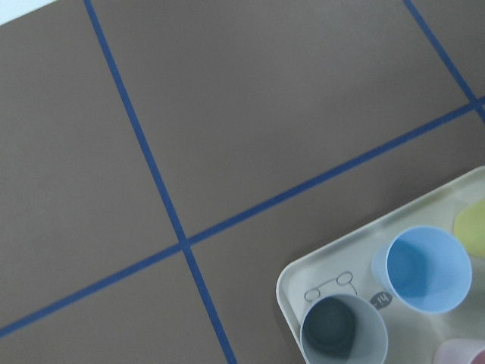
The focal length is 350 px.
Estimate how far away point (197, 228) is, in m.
0.425
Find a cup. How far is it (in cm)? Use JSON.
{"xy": [423, 267], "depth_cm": 38.6}
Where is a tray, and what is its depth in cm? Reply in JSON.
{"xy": [337, 268], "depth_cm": 40.4}
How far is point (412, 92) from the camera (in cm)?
44.9
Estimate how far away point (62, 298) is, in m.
0.416
